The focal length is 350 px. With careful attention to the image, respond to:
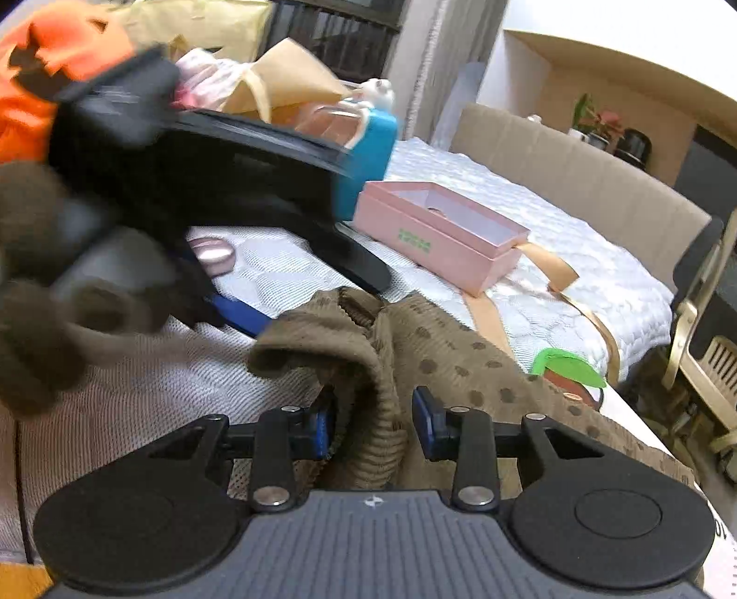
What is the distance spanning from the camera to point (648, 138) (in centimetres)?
119.1

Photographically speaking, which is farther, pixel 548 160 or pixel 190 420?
pixel 548 160

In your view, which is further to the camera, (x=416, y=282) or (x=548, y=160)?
(x=548, y=160)

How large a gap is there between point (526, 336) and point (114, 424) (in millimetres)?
377

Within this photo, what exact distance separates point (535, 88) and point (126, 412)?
7.723 feet

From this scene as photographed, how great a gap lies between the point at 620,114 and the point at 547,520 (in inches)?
82.08

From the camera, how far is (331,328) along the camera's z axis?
5.98 inches

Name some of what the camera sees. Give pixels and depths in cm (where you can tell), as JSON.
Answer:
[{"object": "teal box", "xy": [369, 150], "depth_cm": 43.6}, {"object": "pink oval case", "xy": [213, 253], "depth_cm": 29.7}, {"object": "garment", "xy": [453, 360]}, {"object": "brown glove", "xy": [29, 275]}, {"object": "pink box", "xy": [439, 229], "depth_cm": 40.2}]

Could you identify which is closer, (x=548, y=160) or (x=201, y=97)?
(x=201, y=97)

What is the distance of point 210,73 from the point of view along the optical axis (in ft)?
1.49

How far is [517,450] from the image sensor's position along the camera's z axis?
83 millimetres

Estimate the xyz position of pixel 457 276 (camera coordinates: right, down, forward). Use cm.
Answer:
(10.4, -2.7, 39.8)

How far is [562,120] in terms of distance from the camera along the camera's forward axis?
5.278 feet

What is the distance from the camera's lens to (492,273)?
0.39m

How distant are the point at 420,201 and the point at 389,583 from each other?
57.0cm

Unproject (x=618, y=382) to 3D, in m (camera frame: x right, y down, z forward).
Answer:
(0.388, 0.125, 0.426)

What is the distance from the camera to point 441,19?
1.84 meters

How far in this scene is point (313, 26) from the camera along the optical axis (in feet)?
5.71
